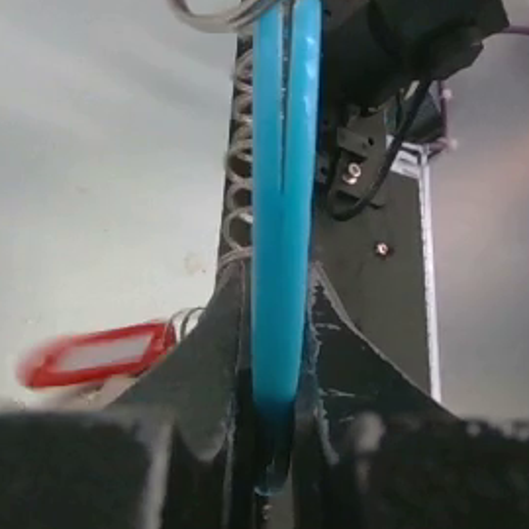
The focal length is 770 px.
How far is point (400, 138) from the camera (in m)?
0.54
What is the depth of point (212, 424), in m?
0.07
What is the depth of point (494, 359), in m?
0.53
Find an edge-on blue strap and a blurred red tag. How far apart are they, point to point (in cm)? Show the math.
Edge-on blue strap: pixel (281, 204), depth ~ 9.2 cm
Blurred red tag: pixel (102, 355), depth ~ 37.1 cm
Difference across the image ~ 11.8 cm
Depth difference = 37.1 - 9.2 = 27.9 cm
Straight-line distance = sqrt(difference across the image**2 + depth difference**2) = sqrt(11.8**2 + 27.9**2) = 30.3 cm
